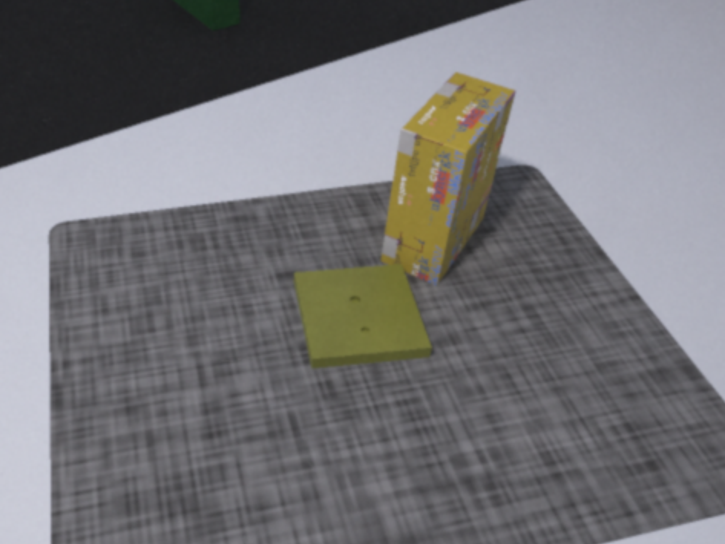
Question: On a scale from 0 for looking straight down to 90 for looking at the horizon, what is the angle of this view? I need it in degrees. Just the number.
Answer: 46

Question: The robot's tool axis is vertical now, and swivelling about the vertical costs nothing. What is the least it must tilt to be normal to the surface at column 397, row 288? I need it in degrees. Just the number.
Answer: 0

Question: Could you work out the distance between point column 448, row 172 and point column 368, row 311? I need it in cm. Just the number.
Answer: 12.8

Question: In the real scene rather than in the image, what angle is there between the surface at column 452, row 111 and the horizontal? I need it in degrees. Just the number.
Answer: 0

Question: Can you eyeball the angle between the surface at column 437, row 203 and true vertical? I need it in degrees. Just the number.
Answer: 0

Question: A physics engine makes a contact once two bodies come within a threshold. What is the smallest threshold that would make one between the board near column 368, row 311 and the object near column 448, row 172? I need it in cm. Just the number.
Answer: 0.4

